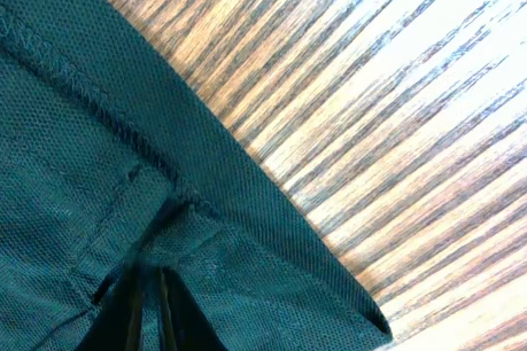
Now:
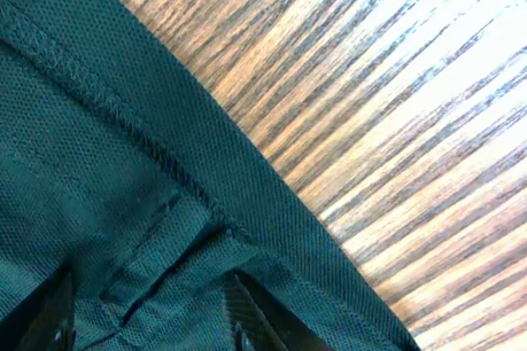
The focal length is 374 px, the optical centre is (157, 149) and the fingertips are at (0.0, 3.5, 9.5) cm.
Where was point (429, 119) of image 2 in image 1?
[388, 84]
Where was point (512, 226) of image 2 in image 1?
[471, 191]
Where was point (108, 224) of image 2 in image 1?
[70, 198]
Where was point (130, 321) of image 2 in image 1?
[102, 299]
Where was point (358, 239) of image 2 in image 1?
[323, 208]
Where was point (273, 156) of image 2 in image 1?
[235, 125]
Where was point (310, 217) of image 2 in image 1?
[273, 188]
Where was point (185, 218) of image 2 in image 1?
[147, 189]
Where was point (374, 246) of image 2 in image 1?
[339, 215]
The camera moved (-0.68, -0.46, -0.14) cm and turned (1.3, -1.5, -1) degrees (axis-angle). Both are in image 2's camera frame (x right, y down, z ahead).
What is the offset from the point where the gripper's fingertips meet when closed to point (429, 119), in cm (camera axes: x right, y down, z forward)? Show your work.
Match in image 1: (388, 84)
Lens distortion: small, but the parallax is too slight for a reliable depth
Depth by eye ≈ 7.7 cm
Right of the camera = (x − centre x) × depth / focal length = (429 − 157) × 7.7 / 374 = 5.6 cm
Down from the camera = (y − centre y) × depth / focal length = (119 − 149) × 7.7 / 374 = -0.6 cm
From the fingertips = (right, down, depth) − fingertips = (5.6, -0.6, 7.7) − (0.0, 3.5, 9.5) = (5.6, -4.1, -1.8) cm
Would closing now pinch that exact spot? no
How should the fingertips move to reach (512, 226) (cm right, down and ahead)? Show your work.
Match in image 1: (471, 191)
Lens distortion: small
Corrected for the turn = (471, 191) rotated by (-1.3, 1.5, 1) degrees = (488, 206)
Shift in x = 488 − 512 = -24 px
Pixels from centre = 488 − 157 = 331 px
Depth = (focal length × move right − pixels from centre × move ahead) / shift = (374 × (-0.68) − 331 × (-0.14)) / (-24) = (-254.32 − (-46.34)) / (-24) = -207.98 / (-24) = 8.7 cm
Right of the camera = (x − centre x) × depth / focal length = (512 − 157) × 8.7 / 374 = 8.3 cm
Down from the camera = (y − centre y) × depth / focal length = (226 − 149) × 8.7 / 374 = 1.8 cm
From the fingertips = (right, down, depth) − fingertips = (8.3, 1.8, 8.7) − (0.0, 3.5, 9.5) = (8.3, -1.7, -0.8) cm
Would closing now pinch that exact spot? no
